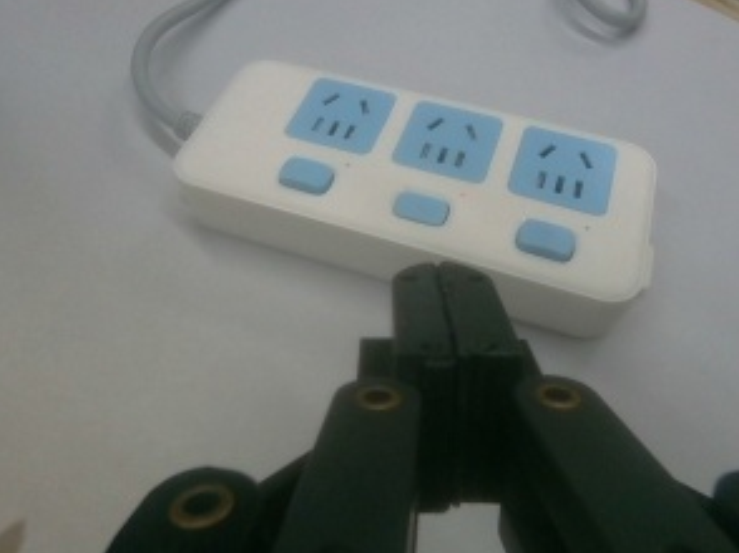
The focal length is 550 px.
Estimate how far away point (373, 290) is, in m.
0.201
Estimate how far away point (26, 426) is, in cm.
17.6
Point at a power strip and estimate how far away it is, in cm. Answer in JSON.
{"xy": [375, 177], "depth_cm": 19.1}
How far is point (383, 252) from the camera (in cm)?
18.5
